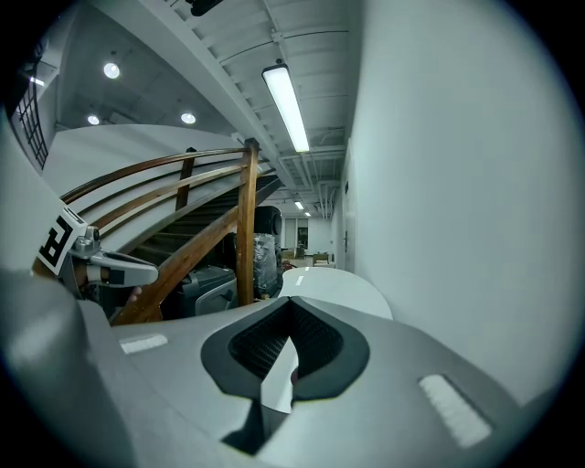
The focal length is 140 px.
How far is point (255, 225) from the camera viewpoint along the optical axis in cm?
286.8

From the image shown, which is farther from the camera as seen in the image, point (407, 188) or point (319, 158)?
point (319, 158)

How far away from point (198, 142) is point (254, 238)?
2328 mm

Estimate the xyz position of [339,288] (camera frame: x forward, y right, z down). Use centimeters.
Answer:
(73.2, 28.1, 32.4)

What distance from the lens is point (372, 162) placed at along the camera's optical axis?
29.24 inches

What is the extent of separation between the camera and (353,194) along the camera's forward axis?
1.415m

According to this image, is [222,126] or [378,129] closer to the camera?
[378,129]

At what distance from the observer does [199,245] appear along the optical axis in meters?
1.043

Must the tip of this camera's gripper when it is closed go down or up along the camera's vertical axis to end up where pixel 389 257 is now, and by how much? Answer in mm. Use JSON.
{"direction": "down", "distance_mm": 67}

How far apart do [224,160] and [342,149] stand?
2.579 metres

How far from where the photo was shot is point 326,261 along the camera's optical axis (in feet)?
14.570

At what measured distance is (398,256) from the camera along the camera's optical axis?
1.551 feet

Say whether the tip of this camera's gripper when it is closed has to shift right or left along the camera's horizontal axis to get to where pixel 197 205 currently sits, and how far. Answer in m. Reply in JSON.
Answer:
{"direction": "left", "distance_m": 0.687}

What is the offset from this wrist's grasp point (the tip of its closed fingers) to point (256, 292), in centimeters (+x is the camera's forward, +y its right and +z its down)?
(185.6, -50.4, 86.1)

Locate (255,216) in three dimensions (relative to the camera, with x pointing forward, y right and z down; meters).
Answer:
(2.877, -0.738, -0.326)

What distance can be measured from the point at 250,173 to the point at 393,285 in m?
1.671

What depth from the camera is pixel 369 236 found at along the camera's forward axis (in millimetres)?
877

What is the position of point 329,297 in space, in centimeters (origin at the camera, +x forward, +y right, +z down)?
(62.8, 19.2, 32.4)

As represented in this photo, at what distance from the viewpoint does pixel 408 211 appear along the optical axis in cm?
41.1

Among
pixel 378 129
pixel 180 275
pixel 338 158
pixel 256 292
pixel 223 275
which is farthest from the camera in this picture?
pixel 338 158

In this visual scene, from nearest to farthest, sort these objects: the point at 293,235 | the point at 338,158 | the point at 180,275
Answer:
the point at 180,275 → the point at 338,158 → the point at 293,235

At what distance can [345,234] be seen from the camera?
2.033 m

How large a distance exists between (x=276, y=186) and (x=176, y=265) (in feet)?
7.529

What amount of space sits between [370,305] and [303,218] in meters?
4.116

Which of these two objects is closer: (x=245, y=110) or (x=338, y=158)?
(x=245, y=110)

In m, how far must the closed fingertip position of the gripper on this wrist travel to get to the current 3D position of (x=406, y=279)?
0.532

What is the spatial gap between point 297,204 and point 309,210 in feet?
1.484
